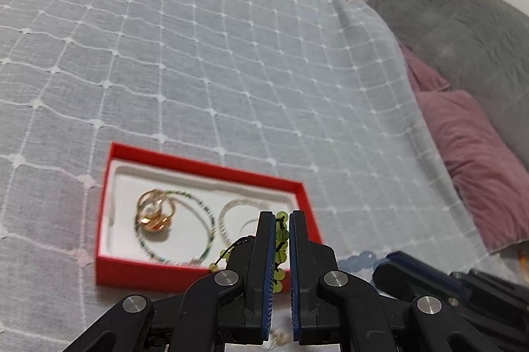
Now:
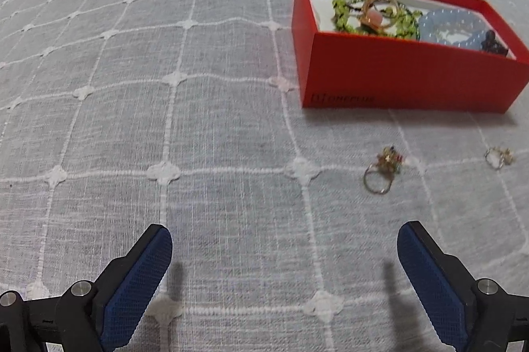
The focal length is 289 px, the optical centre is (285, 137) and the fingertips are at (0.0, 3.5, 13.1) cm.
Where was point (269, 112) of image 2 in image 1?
[67, 286]
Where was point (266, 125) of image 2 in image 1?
[63, 303]
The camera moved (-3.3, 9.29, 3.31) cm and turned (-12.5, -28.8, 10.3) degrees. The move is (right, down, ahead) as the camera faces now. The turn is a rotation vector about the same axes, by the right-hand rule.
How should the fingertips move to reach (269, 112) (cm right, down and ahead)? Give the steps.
Match in image 1: (67, 286)
Lens distortion: too large to triangulate
Depth ≈ 16.0 cm
Right of the camera = (x − centre x) × depth / focal length = (269 − 285) × 16.0 / 289 = -0.9 cm
Down from the camera = (y − centre y) × depth / focal length = (112 − 137) × 16.0 / 289 = -1.4 cm
Offset = (right, down, depth) − fingertips = (-0.9, -1.4, 16.0) − (0.0, 3.5, 13.1) = (-0.9, -4.9, 2.9) cm
Between the fingers? no
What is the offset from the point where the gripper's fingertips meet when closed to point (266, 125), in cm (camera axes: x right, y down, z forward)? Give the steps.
Match in image 1: (63, 303)
Lens distortion: too large to triangulate
Depth ≈ 15.5 cm
Right of the camera = (x − centre x) × depth / focal length = (266 − 285) × 15.5 / 289 = -1.0 cm
Down from the camera = (y − centre y) × depth / focal length = (125 − 137) × 15.5 / 289 = -0.6 cm
Offset = (right, down, depth) − fingertips = (-1.0, -0.6, 15.5) − (0.0, 3.5, 13.1) = (-1.0, -4.1, 2.4) cm
Between the fingers? no
